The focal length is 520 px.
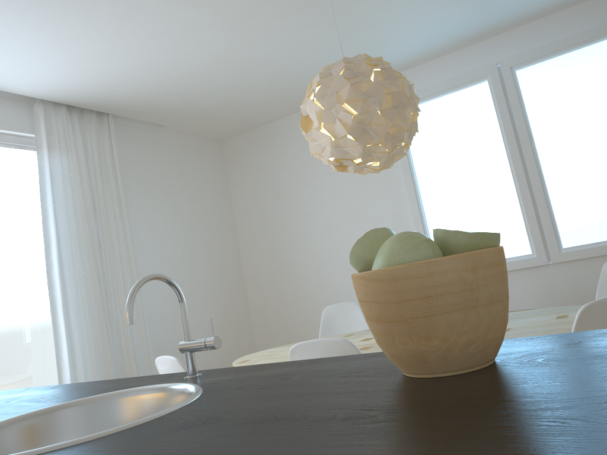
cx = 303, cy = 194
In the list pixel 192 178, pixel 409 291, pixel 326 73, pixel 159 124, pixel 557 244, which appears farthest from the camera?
pixel 192 178

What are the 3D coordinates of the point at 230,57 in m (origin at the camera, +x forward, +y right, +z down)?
(3.64, -0.51, -0.95)

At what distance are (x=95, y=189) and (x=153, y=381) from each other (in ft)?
10.3

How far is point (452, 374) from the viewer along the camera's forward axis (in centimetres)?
63

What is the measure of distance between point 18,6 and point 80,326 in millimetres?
2053

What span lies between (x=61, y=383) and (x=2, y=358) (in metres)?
0.39

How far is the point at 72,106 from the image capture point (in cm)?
400

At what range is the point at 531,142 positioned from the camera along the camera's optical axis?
12.9 feet

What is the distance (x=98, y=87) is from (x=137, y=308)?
1.67m

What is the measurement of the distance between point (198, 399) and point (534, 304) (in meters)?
3.66

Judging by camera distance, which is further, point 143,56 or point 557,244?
point 557,244

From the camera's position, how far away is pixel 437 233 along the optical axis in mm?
684

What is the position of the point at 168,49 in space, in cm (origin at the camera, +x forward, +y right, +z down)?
(336, -86, -93)

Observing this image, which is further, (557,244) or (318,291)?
(318,291)

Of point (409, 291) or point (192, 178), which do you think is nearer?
point (409, 291)

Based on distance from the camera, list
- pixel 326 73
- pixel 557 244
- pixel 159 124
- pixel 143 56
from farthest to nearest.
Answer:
pixel 159 124
pixel 557 244
pixel 143 56
pixel 326 73

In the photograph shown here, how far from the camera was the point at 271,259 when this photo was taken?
203 inches

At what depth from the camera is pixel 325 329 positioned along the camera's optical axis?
3.78 m

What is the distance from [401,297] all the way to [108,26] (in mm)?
2849

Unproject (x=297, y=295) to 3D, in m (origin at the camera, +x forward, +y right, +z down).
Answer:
(4.97, -0.05, 0.96)

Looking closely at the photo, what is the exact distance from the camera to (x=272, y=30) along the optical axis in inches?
133

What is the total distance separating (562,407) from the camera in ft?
1.45

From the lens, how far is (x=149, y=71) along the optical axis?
3626mm
